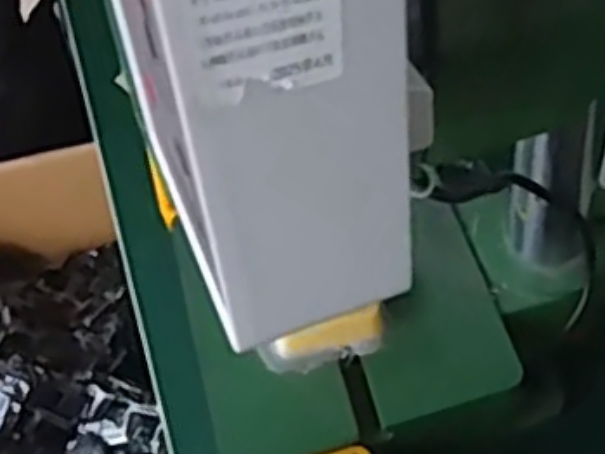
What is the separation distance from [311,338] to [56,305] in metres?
0.489

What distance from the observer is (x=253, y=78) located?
7.03 inches

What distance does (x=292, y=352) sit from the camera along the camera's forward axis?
1.601 ft

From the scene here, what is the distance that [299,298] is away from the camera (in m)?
0.224

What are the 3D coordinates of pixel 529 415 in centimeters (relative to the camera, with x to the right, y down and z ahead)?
(12.0, 10.0, 50.1)

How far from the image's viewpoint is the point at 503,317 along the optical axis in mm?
497

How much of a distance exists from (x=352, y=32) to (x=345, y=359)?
0.323 meters

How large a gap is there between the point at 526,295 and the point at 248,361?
0.487 ft

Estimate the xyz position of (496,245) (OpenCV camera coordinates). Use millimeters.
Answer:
(107, 10, 520)

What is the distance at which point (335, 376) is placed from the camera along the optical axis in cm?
48.4

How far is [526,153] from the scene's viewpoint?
0.460 meters

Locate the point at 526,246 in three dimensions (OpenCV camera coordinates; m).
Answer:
(0.122, 0.011, 0.516)

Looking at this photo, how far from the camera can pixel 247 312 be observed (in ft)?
0.726

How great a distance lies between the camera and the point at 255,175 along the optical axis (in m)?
0.195

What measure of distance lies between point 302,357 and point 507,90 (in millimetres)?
205

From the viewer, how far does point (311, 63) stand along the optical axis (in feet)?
0.594

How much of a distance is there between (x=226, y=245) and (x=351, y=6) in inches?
2.29
